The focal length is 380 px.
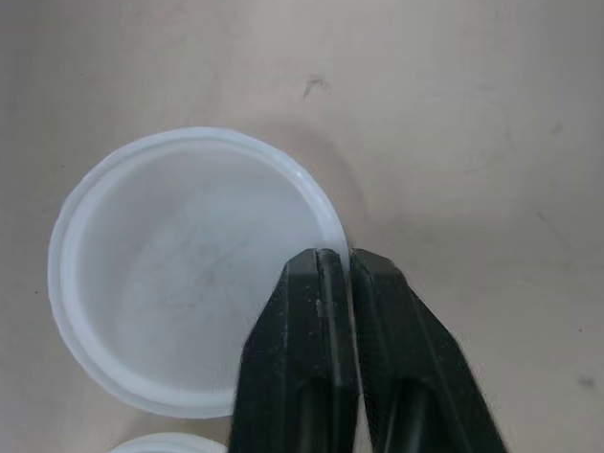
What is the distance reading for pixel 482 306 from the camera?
97 mm

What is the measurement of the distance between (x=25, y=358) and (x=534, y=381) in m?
0.137

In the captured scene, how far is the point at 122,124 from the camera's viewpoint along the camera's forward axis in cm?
10.3

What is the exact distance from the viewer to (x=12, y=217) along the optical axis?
0.102 meters

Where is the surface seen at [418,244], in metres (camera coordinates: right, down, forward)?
(0.031, 0.005, 0.098)

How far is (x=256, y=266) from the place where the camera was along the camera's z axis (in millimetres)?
102

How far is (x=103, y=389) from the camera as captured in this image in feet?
0.327

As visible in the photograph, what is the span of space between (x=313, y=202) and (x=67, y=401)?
0.086 m

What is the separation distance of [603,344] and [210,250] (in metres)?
0.107

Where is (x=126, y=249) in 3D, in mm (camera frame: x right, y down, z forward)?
(-47, 6, 99)

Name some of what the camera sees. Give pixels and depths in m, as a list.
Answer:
- translucent white lid [168,273]: 0.103 m

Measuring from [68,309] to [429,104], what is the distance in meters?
0.107

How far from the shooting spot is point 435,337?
6.4cm

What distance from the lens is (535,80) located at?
96mm

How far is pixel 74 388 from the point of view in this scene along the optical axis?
10.0 centimetres
